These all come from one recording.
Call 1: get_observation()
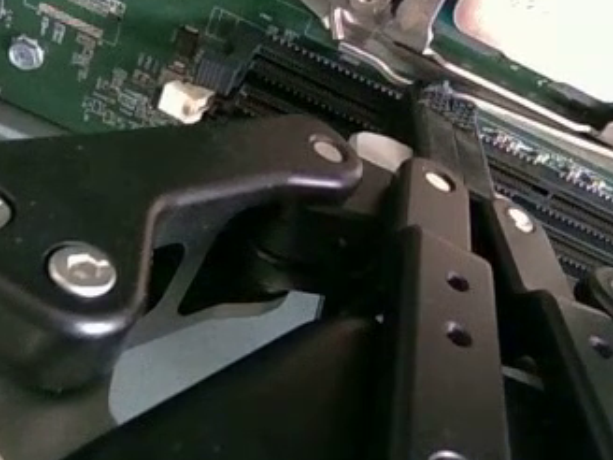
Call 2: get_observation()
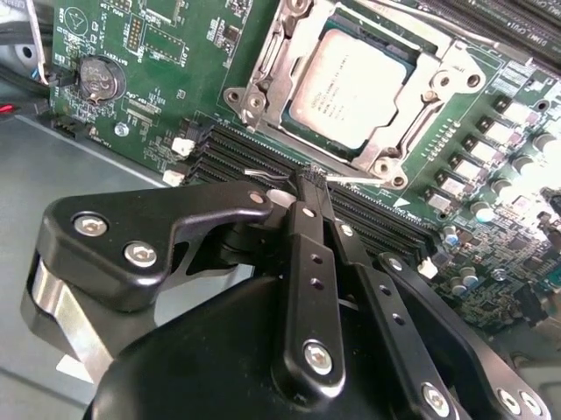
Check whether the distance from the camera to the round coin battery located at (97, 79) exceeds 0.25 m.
No.
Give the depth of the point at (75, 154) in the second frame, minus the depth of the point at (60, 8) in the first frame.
0.029 m.
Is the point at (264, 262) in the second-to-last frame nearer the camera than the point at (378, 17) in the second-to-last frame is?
Yes.
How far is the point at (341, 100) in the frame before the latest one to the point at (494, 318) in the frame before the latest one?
0.078 m.
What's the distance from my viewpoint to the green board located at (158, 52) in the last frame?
0.169 m.
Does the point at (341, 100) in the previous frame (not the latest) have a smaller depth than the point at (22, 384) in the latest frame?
No.
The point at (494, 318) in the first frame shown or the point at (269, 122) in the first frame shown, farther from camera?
The point at (269, 122) in the first frame shown.
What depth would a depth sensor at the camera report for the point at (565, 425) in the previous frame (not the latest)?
0.086 m.
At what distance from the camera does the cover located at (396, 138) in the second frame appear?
0.162 m.
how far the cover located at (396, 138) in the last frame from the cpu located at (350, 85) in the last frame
0.033 m.
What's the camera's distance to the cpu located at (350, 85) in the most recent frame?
0.152 m.
